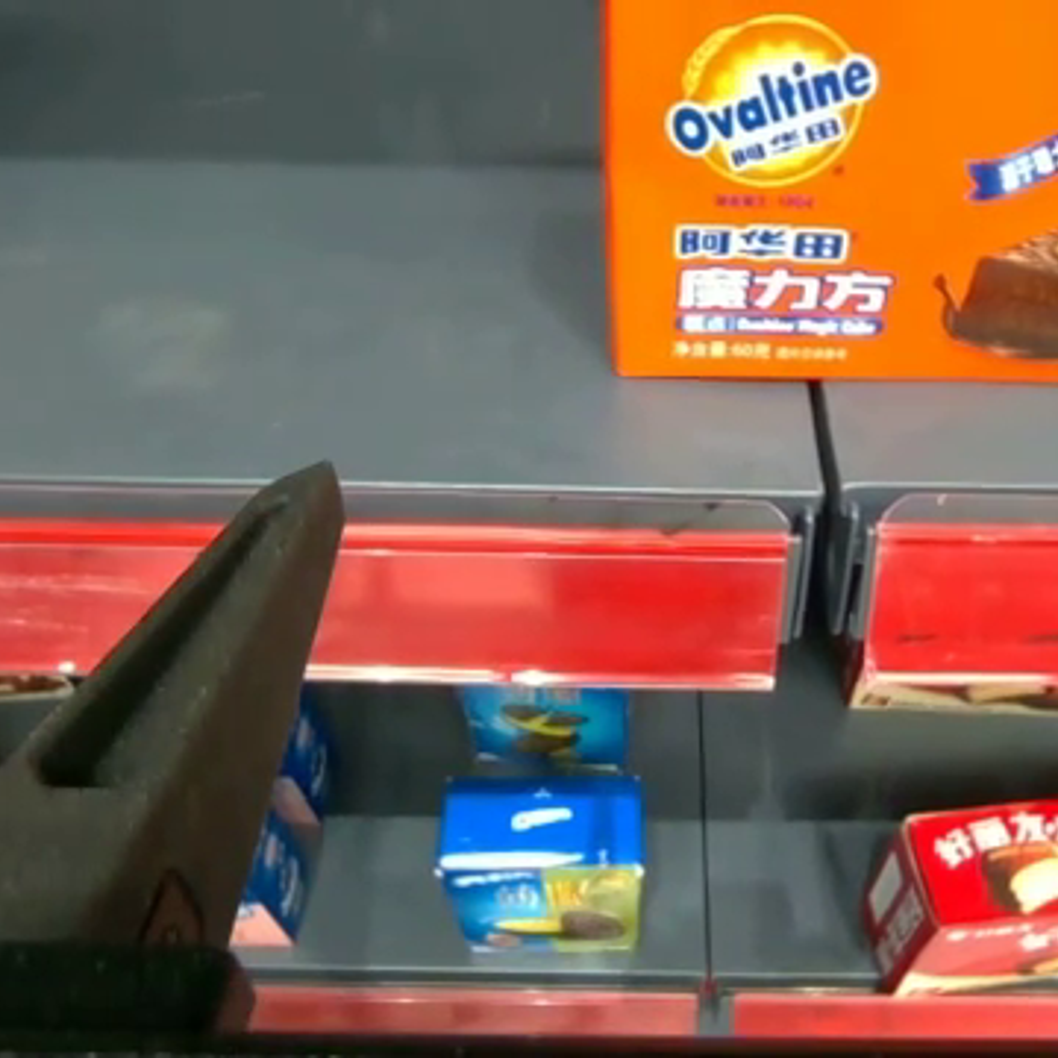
Sliding the camera sideways to get the orange box at 1041,189 out of the shot quickest, which way should it move, left or right? left
Would the orange box at 1041,189 be cut away before the middle if you cropped the photo bit by bit from its right side? yes
